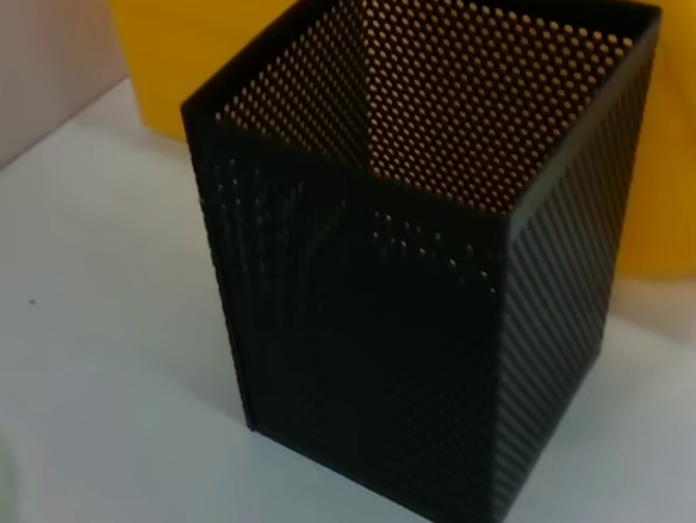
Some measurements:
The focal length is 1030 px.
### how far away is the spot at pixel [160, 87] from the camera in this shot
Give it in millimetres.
365 millimetres.

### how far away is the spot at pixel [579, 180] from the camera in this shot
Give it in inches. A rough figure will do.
9 inches.

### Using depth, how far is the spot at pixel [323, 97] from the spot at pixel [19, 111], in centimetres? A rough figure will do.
16 centimetres.

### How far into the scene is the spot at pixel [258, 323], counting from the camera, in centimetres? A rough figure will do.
25 centimetres.

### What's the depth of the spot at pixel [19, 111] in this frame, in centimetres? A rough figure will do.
37 centimetres.

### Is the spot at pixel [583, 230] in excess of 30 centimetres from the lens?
No.

